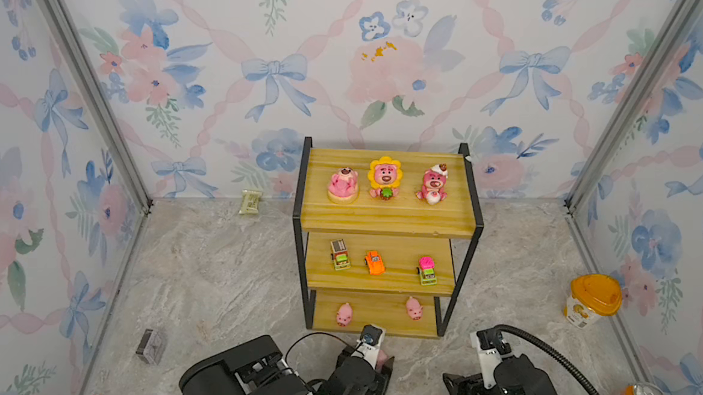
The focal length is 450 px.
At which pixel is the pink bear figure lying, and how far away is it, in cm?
(433, 185), 71.6 cm
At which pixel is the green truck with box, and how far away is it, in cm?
(338, 248), 85.5 cm
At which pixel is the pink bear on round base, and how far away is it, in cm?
(344, 187), 72.8 cm
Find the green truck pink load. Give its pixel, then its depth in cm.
(427, 269), 83.5 cm
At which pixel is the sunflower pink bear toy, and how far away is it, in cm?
(385, 174), 72.1 cm
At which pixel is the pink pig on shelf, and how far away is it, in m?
(414, 311), 0.976 m
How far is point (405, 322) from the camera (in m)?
0.99
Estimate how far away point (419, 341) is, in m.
0.97
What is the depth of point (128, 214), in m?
1.20
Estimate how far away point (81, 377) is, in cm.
96.9
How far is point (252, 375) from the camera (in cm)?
56.9
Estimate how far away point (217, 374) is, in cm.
52.5
